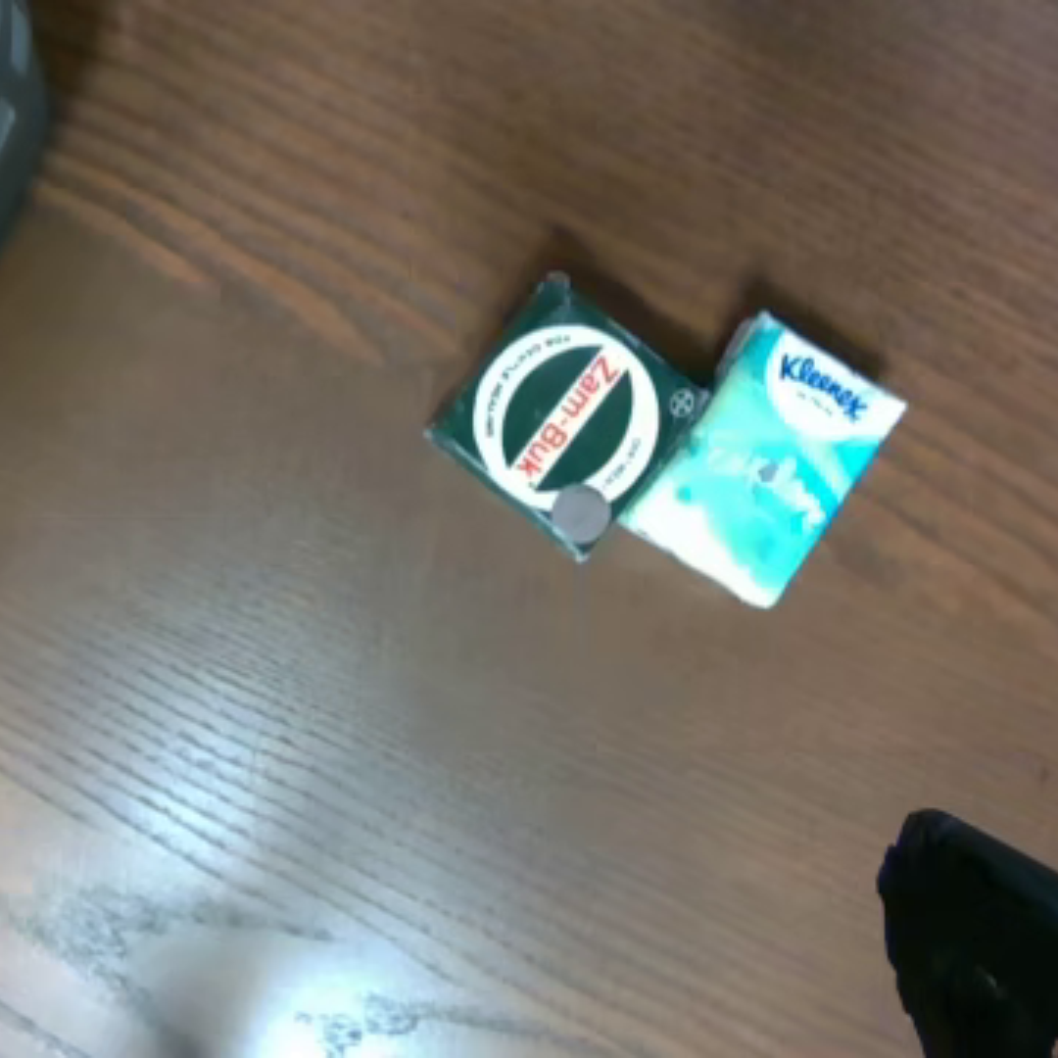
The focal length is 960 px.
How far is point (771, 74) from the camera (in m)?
0.303
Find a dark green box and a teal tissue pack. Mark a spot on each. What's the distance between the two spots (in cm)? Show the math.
Dark green box: pixel (568, 415), depth ~ 28.5 cm
Teal tissue pack: pixel (739, 504), depth ~ 28.0 cm
Offset in the image plane ~ 5.6 cm
Depth offset = 28.5 - 28.0 = 0.5 cm
Distance = sqrt(offset in the image plane**2 + depth offset**2) = sqrt(5.6**2 + 0.5**2) = 5.6 cm
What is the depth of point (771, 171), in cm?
30.4
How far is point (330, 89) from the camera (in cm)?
30.5
